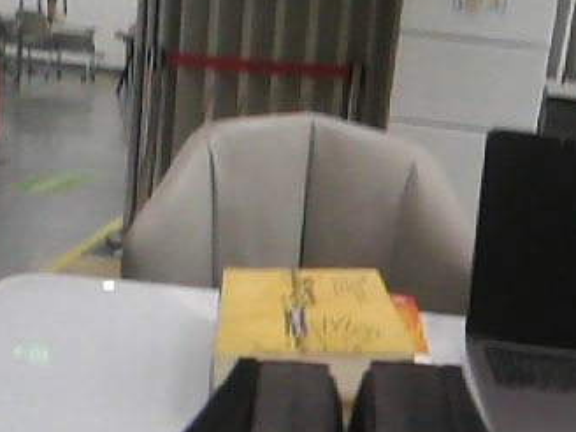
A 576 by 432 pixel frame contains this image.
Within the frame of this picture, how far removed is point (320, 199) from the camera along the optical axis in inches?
47.45

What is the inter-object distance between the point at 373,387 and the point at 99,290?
2.739 feet

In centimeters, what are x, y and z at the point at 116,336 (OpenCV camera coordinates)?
(-15.4, 10.9, 79.2)

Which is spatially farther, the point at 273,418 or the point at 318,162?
the point at 318,162

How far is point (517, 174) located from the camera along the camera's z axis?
82.9 cm

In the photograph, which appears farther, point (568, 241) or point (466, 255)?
point (466, 255)

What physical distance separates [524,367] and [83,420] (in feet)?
1.272

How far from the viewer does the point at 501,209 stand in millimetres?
832

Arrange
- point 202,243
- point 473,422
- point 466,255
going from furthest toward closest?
point 202,243
point 466,255
point 473,422

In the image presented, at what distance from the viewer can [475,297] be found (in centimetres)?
83.6

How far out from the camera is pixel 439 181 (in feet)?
3.865

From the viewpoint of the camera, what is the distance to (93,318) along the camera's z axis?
2.731 feet

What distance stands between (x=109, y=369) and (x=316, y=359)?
0.659ft

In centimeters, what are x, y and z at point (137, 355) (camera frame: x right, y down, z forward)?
(-12.9, 12.1, 75.4)

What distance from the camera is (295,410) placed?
10.3cm

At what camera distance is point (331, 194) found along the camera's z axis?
3.942 ft

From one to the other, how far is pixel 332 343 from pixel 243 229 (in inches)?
22.78

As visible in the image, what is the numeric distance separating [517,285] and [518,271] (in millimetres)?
14

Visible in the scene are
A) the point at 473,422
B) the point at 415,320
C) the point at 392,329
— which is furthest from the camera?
the point at 415,320

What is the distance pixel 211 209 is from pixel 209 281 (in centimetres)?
9.8

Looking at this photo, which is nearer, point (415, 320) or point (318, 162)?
point (415, 320)

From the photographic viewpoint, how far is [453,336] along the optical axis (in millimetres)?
858

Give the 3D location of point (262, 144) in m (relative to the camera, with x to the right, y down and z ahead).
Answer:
(-0.035, -0.099, 1.211)
